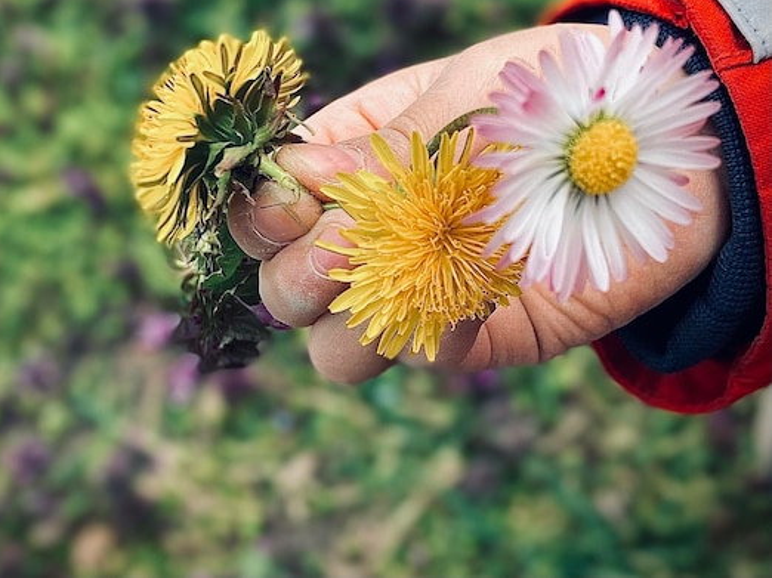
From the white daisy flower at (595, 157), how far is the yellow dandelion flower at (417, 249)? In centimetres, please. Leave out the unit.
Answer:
3.2
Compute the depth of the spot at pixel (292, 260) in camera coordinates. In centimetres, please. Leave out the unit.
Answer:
24.9
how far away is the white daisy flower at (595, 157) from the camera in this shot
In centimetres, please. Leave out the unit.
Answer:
21.7
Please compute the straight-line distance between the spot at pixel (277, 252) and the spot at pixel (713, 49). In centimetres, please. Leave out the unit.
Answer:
8.7
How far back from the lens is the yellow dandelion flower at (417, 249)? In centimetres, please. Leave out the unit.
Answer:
23.0
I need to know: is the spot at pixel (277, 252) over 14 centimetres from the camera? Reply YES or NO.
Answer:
YES
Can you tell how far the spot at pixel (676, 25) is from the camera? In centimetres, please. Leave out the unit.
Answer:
27.8
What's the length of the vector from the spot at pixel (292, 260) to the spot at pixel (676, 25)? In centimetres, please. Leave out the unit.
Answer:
8.8
